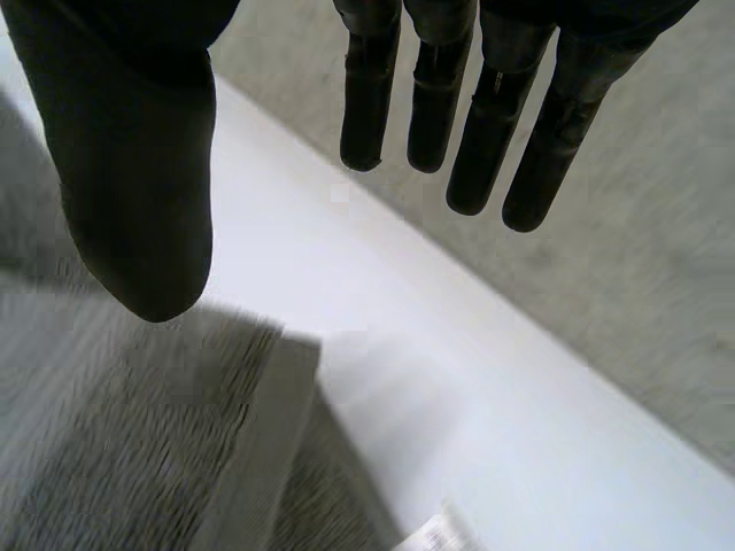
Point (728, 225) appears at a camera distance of 0.47 metres.
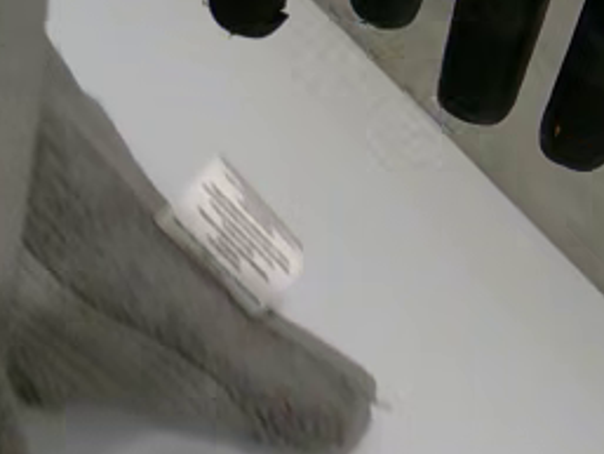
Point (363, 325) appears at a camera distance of 0.38 metres.
